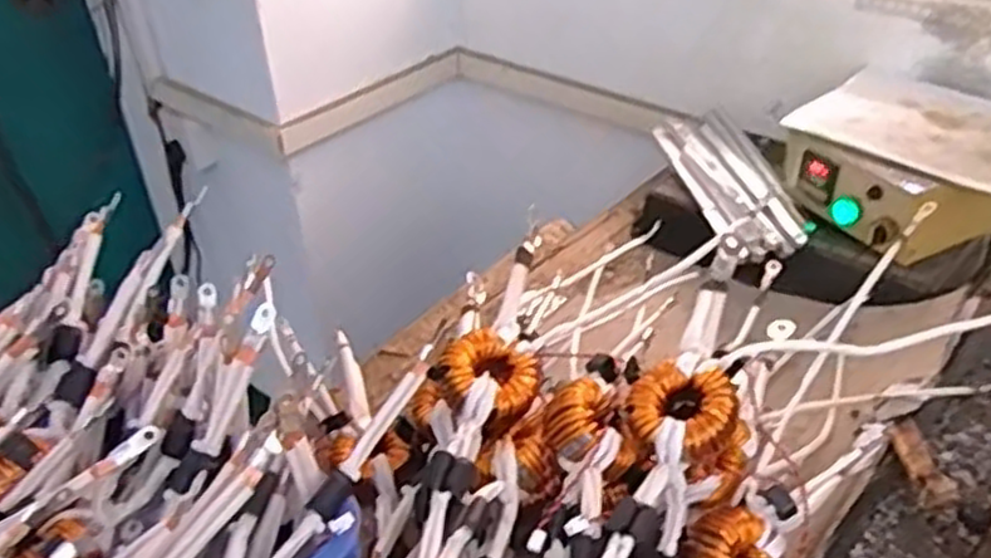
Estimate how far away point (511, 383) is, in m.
0.669
